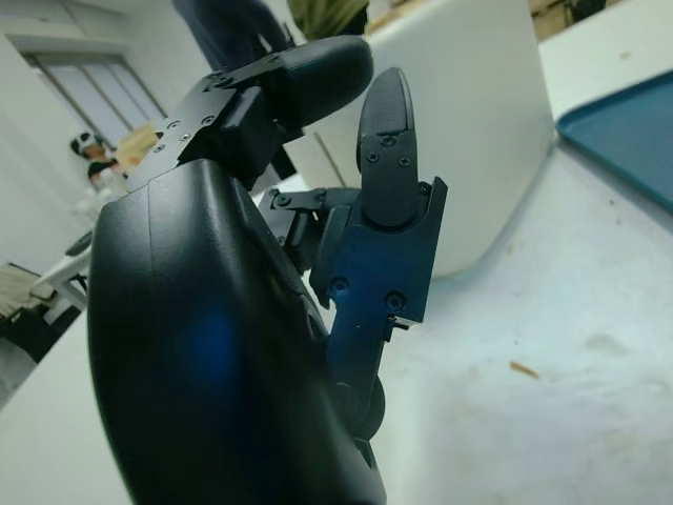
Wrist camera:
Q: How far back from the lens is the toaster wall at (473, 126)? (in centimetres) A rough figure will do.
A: 18 cm
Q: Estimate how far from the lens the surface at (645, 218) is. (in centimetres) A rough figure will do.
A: 18 cm
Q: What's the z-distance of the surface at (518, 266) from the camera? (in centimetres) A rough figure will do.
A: 20 cm
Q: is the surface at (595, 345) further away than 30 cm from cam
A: no
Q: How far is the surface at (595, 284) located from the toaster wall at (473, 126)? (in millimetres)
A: 109 mm
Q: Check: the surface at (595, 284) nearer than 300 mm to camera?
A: yes
